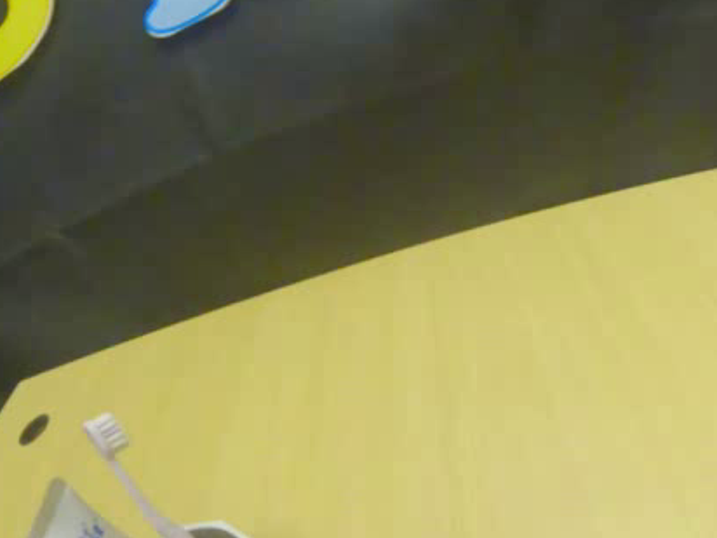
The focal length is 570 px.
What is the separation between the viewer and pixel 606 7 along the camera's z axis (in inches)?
19.73

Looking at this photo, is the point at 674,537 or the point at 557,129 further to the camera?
the point at 557,129

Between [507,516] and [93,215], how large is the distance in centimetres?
70.7

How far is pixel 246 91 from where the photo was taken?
0.622m

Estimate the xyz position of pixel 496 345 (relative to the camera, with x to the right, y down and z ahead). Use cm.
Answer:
(11.2, 7.0, 43.8)

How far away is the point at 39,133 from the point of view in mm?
682

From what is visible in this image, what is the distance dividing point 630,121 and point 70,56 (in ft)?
2.309

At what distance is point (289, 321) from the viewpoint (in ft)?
2.093

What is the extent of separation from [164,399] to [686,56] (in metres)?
0.728

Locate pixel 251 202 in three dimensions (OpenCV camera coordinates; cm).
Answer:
(-13.7, -9.7, 69.9)

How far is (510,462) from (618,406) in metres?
0.083

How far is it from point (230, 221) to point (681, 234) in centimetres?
53.6

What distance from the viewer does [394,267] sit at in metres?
0.662

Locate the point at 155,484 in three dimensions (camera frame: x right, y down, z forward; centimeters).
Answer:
(-19.1, 20.6, 44.4)

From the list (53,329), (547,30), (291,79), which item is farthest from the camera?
(53,329)

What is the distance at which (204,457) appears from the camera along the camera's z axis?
1.495 feet

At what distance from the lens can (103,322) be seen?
0.842m

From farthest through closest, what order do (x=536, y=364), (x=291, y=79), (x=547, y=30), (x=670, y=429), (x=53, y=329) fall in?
(x=53, y=329) > (x=291, y=79) > (x=547, y=30) > (x=536, y=364) > (x=670, y=429)

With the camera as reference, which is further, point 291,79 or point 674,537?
point 291,79

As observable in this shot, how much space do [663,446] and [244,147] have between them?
576mm

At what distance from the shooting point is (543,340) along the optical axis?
0.418m

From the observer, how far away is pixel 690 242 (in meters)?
0.461

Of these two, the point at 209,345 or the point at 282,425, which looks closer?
the point at 282,425
